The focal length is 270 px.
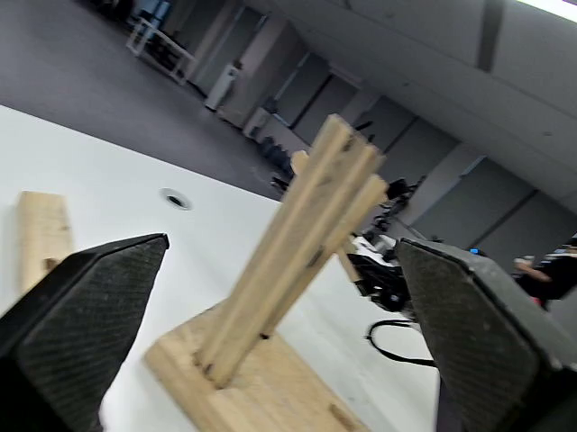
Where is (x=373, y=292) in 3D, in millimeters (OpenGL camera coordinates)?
(113, -84, -368)

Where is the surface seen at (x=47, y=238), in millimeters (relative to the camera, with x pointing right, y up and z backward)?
(-212, -6, -238)

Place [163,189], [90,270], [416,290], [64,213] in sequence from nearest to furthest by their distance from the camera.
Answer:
[90,270], [416,290], [64,213], [163,189]

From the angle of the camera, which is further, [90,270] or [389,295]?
[389,295]

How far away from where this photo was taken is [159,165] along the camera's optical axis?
21.91 inches

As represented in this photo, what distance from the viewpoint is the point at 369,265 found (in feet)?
1.224

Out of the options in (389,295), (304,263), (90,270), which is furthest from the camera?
(389,295)

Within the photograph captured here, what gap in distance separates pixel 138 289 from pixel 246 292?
0.453 ft

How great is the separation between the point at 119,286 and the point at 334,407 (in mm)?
306

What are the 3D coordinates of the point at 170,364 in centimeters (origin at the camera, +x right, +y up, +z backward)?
(-9.7, -10.8, -22.2)

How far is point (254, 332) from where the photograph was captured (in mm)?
215

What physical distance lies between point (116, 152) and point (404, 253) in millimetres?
543

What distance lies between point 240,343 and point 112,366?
158 mm

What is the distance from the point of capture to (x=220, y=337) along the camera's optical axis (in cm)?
22.5

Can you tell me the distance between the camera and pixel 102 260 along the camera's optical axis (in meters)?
0.064

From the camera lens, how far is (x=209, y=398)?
0.735 ft

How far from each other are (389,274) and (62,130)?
0.539 metres

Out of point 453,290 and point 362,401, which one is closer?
point 453,290

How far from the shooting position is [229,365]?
0.225 m

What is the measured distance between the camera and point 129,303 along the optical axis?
77mm

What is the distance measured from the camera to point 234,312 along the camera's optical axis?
21.9 cm
